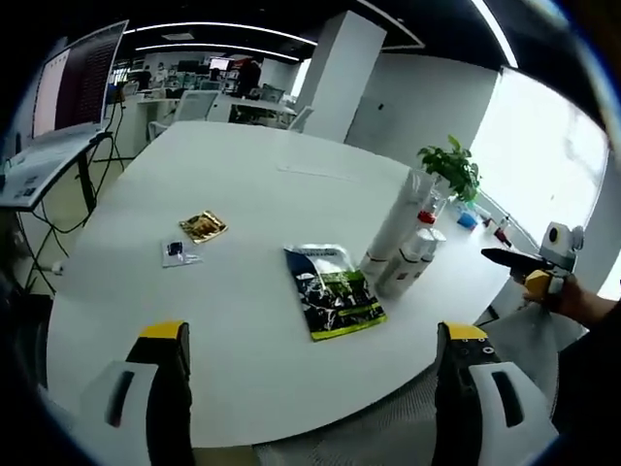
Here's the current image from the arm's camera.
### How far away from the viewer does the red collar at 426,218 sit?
11.0 in

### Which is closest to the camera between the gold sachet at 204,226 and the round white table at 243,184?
the gold sachet

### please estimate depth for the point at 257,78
126.4 in

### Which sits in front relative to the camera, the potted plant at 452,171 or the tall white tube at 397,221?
the tall white tube

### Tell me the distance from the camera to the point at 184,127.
27.3 in

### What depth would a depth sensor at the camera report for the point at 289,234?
13.9 in

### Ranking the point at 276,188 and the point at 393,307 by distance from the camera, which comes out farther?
the point at 276,188

